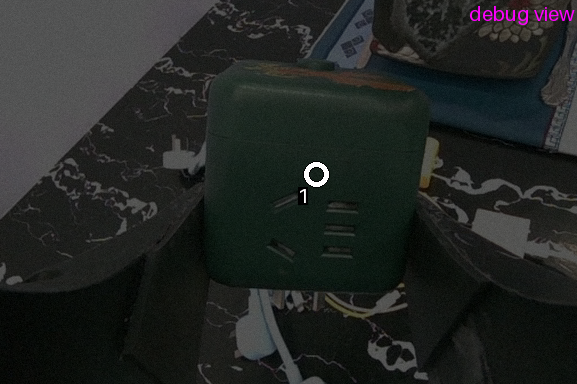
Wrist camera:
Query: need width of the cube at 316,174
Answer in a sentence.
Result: The real-world width of the cube at 316,174 is close to 2.1 in.
